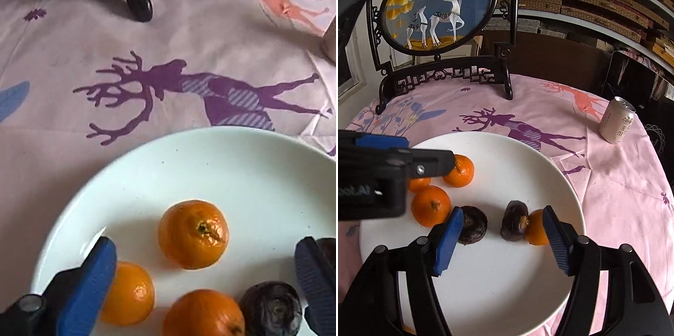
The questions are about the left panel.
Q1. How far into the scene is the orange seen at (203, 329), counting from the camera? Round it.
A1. 13 cm

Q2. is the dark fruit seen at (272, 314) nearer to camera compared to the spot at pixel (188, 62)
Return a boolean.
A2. true

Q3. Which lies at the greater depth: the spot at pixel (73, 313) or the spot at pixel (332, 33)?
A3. the spot at pixel (332, 33)

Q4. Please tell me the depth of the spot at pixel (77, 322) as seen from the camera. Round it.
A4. 8 cm

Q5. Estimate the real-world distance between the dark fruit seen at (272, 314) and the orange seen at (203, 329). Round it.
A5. 5 cm

